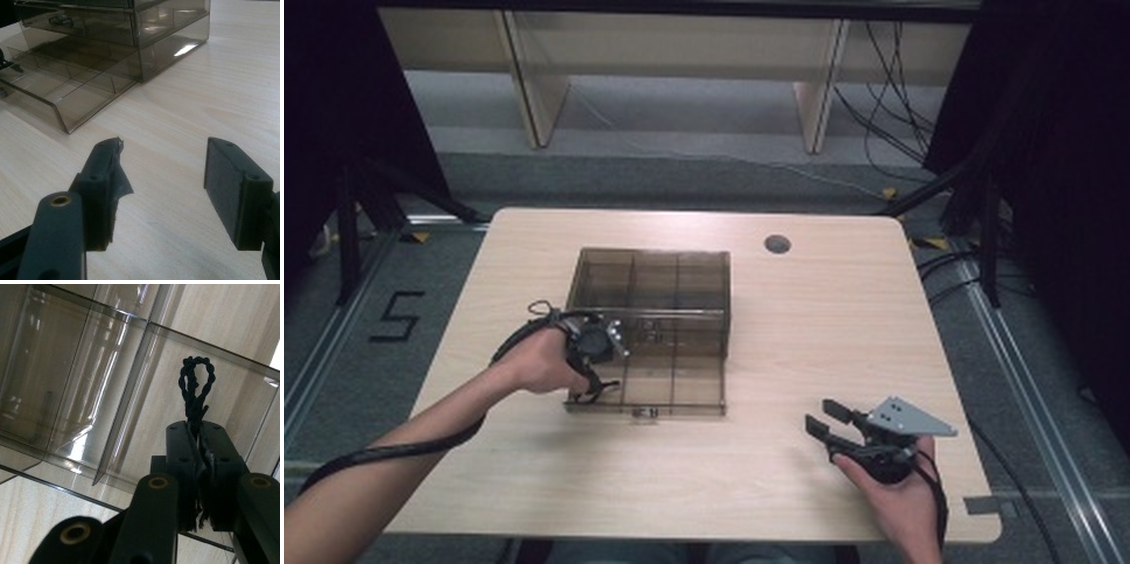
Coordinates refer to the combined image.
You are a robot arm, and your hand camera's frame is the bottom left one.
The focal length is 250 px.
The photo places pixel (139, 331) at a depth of 118 mm.
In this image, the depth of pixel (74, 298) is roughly 121 mm.
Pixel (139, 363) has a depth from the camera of 121 mm.
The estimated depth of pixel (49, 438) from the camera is 136 mm.
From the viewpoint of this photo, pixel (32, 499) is 146 mm away.
